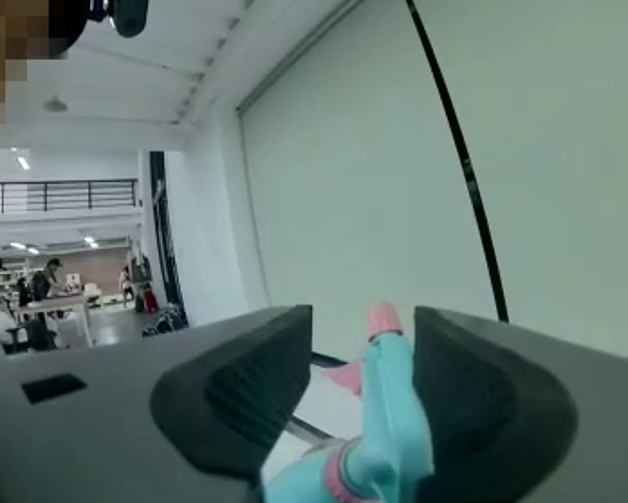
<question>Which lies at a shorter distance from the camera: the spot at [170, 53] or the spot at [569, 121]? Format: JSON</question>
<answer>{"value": "spot at [569, 121]"}</answer>
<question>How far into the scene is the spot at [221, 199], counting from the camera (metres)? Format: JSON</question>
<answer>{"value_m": 2.28}</answer>
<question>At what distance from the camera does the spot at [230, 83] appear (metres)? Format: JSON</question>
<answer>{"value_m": 1.85}</answer>
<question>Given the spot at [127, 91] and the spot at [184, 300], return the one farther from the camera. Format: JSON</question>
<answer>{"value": "spot at [184, 300]"}</answer>
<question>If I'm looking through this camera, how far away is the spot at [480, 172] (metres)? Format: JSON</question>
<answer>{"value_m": 0.86}</answer>
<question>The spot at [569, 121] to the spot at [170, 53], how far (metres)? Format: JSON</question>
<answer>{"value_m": 2.51}</answer>
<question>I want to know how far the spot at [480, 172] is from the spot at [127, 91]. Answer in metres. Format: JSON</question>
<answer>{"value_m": 2.83}</answer>
